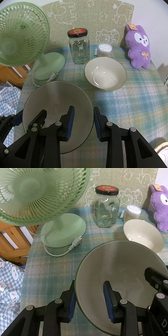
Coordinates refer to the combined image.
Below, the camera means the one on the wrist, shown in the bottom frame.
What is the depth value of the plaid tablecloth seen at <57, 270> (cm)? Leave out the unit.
25.7

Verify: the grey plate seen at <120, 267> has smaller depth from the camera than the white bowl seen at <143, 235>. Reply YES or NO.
YES

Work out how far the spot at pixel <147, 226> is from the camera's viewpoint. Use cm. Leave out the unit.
24.5

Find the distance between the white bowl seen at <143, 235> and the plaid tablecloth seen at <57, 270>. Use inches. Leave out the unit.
10.8

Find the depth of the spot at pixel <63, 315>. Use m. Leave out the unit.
0.063

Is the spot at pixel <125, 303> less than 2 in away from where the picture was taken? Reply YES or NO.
NO

